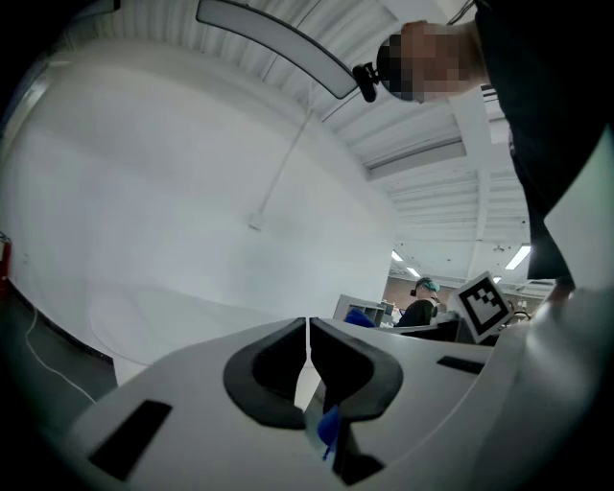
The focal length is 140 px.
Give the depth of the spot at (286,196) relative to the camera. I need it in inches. about 41.3 inches
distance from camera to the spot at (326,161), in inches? about 50.5 inches
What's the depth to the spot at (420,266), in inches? about 173.7 inches
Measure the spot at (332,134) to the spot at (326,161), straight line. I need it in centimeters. about 40.9 centimeters
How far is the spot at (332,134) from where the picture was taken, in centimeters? about 133.8 centimeters
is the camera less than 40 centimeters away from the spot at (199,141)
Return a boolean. false
